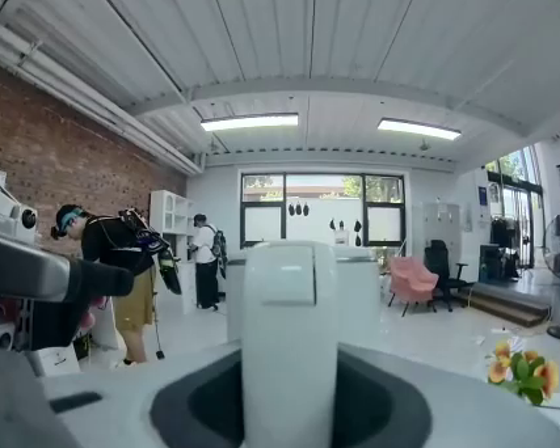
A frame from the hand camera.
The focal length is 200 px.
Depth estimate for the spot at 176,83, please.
Around 1.94 metres.

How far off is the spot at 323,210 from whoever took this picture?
Around 3.96 metres.

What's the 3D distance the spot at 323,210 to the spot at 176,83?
Around 3.19 metres.

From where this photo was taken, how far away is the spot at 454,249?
Around 2.85 metres.

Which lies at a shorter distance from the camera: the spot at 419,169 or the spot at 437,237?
The spot at 437,237.

